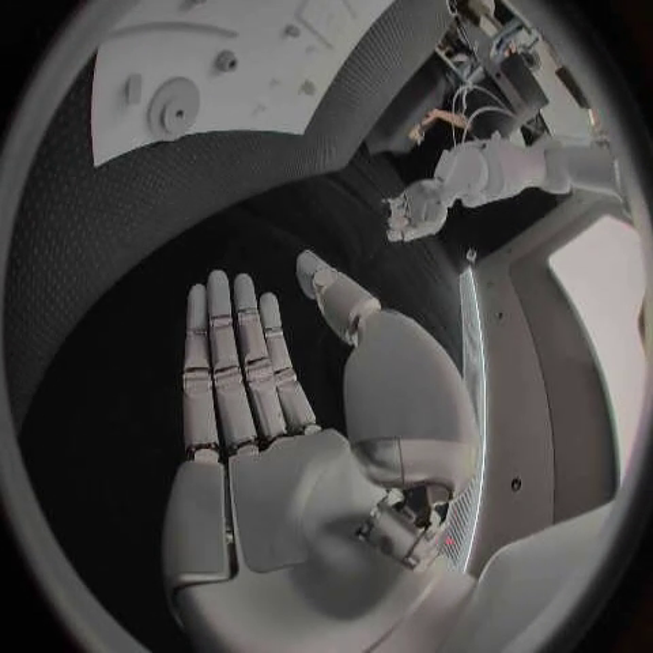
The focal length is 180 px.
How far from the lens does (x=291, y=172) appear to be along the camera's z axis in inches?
16.97

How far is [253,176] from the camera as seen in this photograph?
1.059 ft

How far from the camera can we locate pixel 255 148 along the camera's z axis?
264mm

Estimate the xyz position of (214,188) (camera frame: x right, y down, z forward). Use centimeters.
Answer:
(-18.8, -19.5, 25.6)

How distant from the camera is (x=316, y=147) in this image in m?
0.418

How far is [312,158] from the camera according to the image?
451 mm

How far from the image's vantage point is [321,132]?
1.236ft

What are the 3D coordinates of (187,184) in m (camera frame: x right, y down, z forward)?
(-0.201, -0.171, 0.199)

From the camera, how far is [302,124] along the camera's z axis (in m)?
0.302

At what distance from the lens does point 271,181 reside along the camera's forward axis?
392mm

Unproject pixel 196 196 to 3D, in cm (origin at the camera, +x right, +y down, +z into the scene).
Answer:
(-20.7, -17.2, 23.4)

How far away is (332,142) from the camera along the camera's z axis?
456mm
